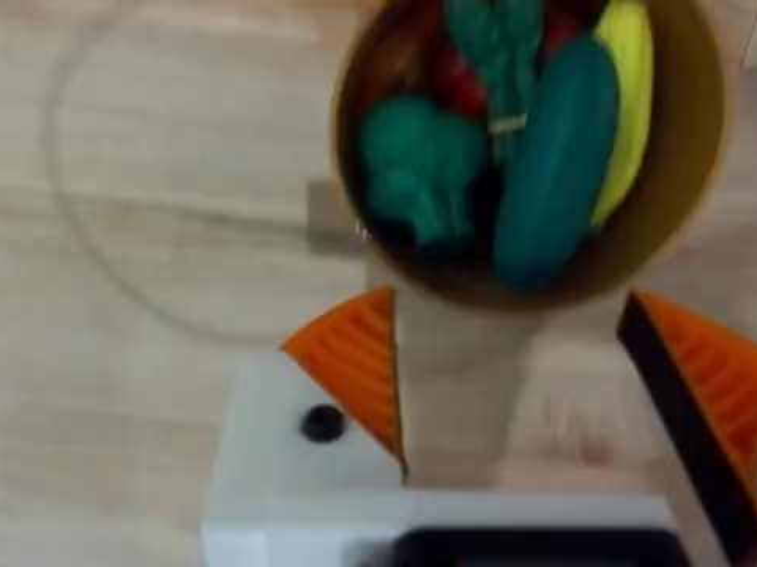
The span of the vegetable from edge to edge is 1.2 inches.
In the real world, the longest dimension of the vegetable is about 3.4 inches.
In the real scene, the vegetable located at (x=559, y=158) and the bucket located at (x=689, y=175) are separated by 2.5 inches, point to point.
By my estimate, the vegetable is 7.2 inches from the camera.
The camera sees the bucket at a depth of 8.3 inches.
